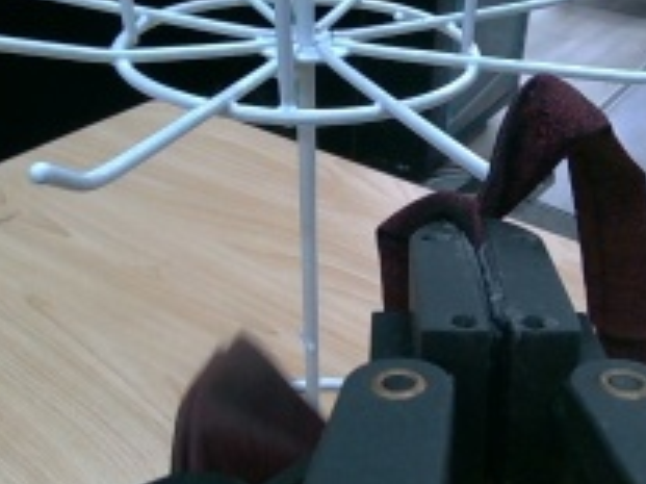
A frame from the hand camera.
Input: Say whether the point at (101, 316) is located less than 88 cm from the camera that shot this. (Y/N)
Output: Y
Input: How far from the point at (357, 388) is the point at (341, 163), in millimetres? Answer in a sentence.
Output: Measured in 3D, the distance from the point at (341, 163) to the point at (357, 388) is 493 mm.
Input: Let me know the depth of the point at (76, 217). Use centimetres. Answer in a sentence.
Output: The point at (76, 217) lies at roughly 50.3 cm from the camera.
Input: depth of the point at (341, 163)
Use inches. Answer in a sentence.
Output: The camera sees the point at (341, 163) at a depth of 21.9 in.
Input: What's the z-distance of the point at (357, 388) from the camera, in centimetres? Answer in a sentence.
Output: Looking through the camera, the point at (357, 388) is about 7.0 cm away.
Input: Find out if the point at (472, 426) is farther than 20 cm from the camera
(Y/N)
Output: N
